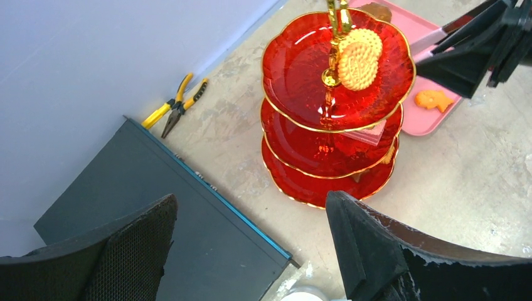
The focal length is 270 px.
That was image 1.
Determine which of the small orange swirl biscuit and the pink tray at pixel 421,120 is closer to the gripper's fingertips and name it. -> small orange swirl biscuit
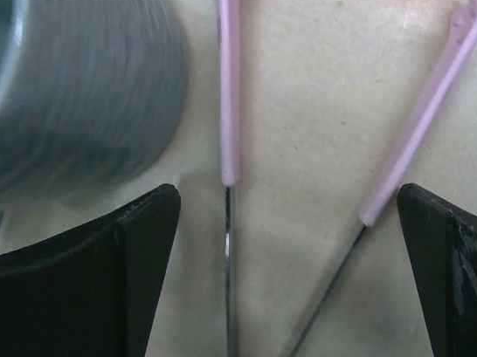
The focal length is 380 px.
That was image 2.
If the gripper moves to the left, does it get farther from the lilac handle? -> yep
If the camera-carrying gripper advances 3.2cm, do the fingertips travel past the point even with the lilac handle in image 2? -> nope
